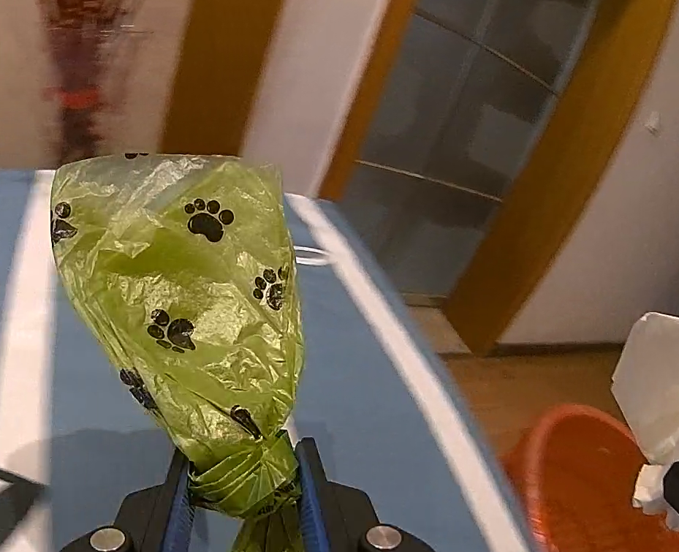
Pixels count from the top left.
I need to know which of pixel [277, 313] and pixel [327, 229] is farther from the camera. Tell me briefly. Answer: Pixel [327, 229], by depth.
How far back from the lens is pixel [402, 370]? Tell me briefly. Answer: Somewhere near 32.5 centimeters.
does pixel [31, 527] sit closer to the lens than pixel [24, 85] does
Write 1 for yes and 0 for no. Answer: 1
Pixel [498, 346] is how far from the camera? Tell me briefly. Answer: Somewhere near 185.9 centimeters.
